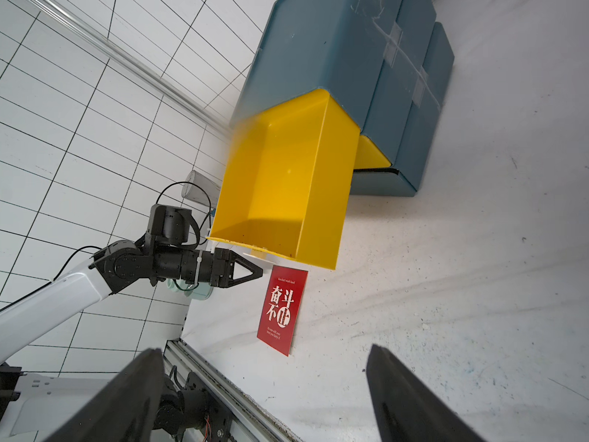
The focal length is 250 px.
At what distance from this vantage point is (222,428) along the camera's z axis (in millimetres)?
456

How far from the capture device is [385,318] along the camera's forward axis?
1.144 feet

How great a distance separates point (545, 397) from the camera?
24.1cm

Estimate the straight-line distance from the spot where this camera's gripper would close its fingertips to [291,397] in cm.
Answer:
36.9

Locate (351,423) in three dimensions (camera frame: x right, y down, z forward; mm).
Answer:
(70, 243, 328)

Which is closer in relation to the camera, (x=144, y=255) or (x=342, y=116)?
(x=342, y=116)

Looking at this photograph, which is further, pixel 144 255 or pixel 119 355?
pixel 119 355

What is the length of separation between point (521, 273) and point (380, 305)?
147 mm

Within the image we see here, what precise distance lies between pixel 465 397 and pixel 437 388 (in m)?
0.02

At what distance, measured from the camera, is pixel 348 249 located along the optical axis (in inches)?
16.67

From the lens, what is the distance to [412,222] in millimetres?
371

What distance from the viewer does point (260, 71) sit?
34.8 cm

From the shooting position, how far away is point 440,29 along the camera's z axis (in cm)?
35.0

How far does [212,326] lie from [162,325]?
0.864 ft

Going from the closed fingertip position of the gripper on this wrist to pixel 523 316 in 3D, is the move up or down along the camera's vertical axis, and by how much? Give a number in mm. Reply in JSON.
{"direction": "down", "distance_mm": 35}

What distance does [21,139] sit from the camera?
526mm

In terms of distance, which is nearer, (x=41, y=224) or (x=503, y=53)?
(x=503, y=53)

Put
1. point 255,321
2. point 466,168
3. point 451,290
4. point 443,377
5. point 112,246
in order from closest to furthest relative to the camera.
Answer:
point 443,377 < point 451,290 < point 466,168 < point 112,246 < point 255,321

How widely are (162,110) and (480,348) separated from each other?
945 mm

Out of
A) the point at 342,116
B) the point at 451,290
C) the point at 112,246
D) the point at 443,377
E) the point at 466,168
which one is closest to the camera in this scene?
the point at 342,116

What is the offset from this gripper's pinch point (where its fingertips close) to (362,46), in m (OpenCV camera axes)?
(0.076, -0.212, 0.161)

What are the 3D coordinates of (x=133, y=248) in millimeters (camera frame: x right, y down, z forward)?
(-269, 43, 379)

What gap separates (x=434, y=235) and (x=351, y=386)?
216 mm

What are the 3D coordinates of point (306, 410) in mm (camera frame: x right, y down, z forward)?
(14, 263, 373)

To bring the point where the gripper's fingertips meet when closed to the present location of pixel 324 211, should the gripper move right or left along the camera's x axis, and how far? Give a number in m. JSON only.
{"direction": "right", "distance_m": 0.037}

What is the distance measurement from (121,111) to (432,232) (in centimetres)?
85.9

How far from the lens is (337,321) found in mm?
392
